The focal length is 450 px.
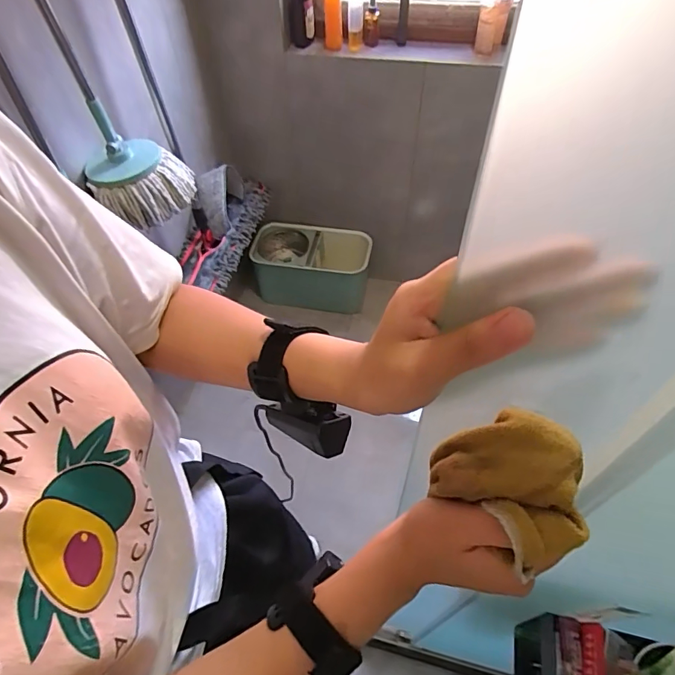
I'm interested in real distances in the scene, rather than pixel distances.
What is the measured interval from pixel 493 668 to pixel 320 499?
24.28 inches

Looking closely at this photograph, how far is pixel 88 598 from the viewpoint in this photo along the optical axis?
0.237m

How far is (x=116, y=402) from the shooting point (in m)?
0.269

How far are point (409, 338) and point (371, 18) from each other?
147.1 centimetres

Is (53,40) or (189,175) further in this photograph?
(189,175)

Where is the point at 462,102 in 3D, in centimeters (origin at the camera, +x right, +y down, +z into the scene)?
(38.2, -71.7, 139.7)

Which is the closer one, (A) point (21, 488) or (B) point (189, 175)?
(A) point (21, 488)

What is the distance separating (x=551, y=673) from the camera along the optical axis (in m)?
0.569

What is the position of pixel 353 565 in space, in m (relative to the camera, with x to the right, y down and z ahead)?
(0.010, 0.152, 0.300)

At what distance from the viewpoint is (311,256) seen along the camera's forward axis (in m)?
1.904

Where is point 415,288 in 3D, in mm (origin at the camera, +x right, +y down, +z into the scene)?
(37, -23, 217)

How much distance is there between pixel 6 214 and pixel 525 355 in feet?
0.878

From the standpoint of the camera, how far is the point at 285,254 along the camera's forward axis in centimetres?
192.4

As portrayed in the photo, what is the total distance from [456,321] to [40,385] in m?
0.208

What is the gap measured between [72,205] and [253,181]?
1466mm

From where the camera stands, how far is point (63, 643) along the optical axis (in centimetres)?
21.4

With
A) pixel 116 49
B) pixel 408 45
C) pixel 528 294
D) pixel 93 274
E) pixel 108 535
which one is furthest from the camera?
pixel 408 45

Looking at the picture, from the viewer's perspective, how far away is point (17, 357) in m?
0.217

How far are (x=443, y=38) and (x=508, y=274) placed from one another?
1.456 m

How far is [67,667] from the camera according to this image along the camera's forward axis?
8.48 inches

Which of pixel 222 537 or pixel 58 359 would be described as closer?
pixel 58 359

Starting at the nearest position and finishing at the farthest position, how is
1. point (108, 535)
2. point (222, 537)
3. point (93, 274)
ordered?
point (108, 535)
point (93, 274)
point (222, 537)

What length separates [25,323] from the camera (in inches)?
8.84
